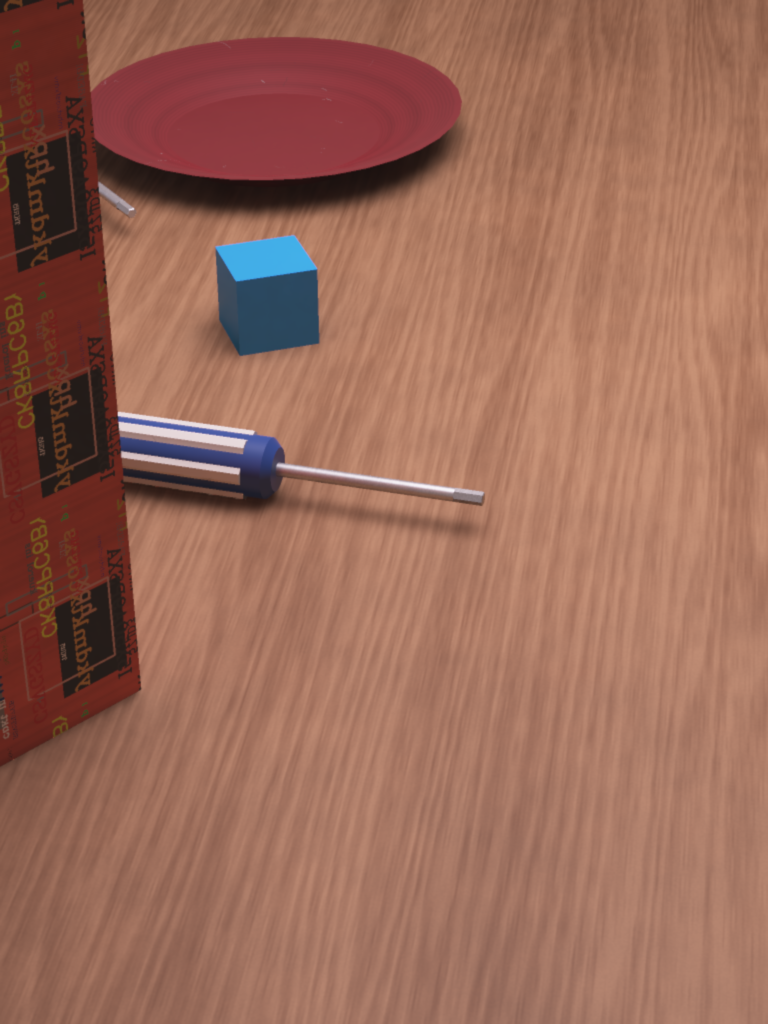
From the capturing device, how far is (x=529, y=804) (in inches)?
24.41

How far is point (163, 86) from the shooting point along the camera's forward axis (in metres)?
1.053

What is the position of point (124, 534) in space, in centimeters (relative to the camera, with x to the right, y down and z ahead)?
(-7.5, 0.6, 63.5)

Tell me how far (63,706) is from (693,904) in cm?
19.1

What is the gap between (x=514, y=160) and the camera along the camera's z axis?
1004 millimetres

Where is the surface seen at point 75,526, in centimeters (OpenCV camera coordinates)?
(-8.7, 0.4, 62.0)

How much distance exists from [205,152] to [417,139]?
98mm

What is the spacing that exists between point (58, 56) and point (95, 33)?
2.020ft

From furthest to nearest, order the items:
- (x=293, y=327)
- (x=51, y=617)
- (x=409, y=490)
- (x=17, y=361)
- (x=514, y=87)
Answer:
(x=514, y=87) → (x=293, y=327) → (x=409, y=490) → (x=51, y=617) → (x=17, y=361)

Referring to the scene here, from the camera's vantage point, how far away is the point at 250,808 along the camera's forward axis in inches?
24.39

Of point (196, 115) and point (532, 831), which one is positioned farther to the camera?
point (196, 115)

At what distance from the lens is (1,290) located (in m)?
0.568

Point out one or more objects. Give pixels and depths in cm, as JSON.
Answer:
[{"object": "block", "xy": [267, 295], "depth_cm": 83.7}]

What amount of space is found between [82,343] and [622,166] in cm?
45.7

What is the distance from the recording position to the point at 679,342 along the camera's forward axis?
33.59 inches

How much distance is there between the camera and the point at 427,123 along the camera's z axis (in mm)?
1005

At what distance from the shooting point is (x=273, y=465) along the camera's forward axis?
748 millimetres

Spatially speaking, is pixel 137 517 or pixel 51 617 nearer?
pixel 51 617
